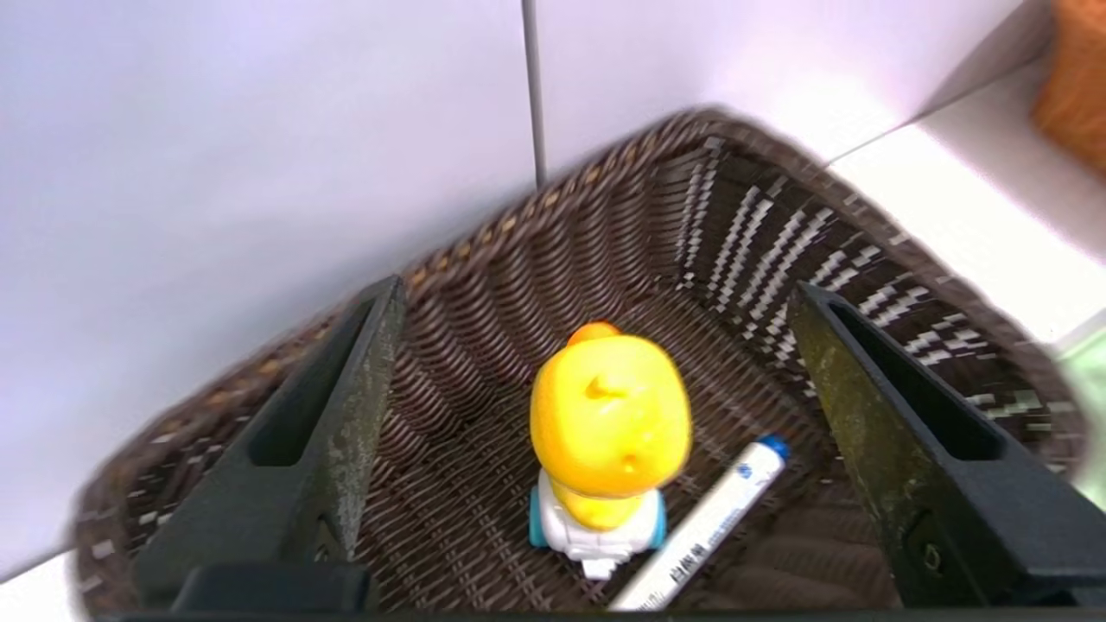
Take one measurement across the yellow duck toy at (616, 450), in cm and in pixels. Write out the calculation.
Physical size: about 4.7 cm
Edge pixels: (534, 450), (688, 451)
Size in pixels = sqrt((688 - 534)^2 + (451 - 450)^2) = 154 px
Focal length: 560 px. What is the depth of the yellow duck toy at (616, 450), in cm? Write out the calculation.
Depth = focal length * physical size / size in pixels = 560 * 4.7 / 154 = 17.1 cm
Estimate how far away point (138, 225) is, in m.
0.16
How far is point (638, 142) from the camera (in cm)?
24.2
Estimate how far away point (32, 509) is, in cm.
23.4
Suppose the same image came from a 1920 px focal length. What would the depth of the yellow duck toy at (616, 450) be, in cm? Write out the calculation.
Depth = focal length * physical size / size in pixels = 1920 * 4.7 / 154 = 58.6 cm
